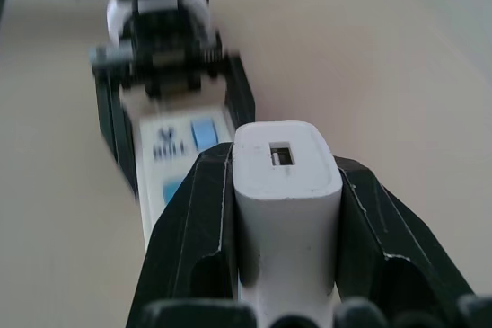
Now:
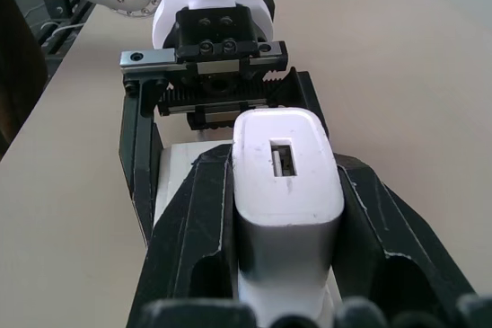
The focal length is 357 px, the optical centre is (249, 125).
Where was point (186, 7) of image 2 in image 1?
[136, 10]
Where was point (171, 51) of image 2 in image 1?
[130, 49]
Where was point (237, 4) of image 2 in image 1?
[179, 5]
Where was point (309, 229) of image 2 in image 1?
moved
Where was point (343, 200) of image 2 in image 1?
on the gripper
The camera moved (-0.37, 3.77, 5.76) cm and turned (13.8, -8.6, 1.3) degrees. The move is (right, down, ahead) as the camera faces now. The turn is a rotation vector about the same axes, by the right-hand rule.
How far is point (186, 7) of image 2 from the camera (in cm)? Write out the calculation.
Match in image 1: (136, 10)
Lens distortion: small
With the camera's turn undone = (136, 10) rotated by (-13.8, 8.6, -1.3) degrees = (195, 104)
Disparity in y = 104 - 7 = 97 px
Pixels from centre = 104 - 125 = -21 px
Depth = (focal length * move down - pixels from centre * move ahead) / disparity = (357 * 3.77 - (-21) * 5.76) / 97 = (1345.89 - (-120.96)) / 97 = 1466.85 / 97 = 15.1 cm
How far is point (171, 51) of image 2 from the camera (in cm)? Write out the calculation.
Match in image 1: (130, 49)
Lens distortion: small
With the camera's turn undone = (130, 49) rotated by (-13.8, 8.6, -1.3) degrees = (188, 139)
Disparity in y = 139 - 51 = 88 px
Pixels from centre = 139 - 125 = 14 px
Depth = (focal length * move down - pixels from centre * move ahead) / disparity = (357 * 3.77 - 14 * 5.76) / 88 = (1345.89 - 80.64) / 88 = 1265.25 / 88 = 14.4 cm
